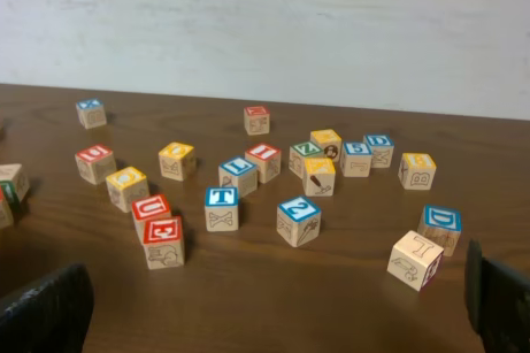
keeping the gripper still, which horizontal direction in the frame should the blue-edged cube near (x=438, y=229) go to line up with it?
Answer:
left
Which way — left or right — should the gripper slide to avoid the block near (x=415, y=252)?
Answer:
left
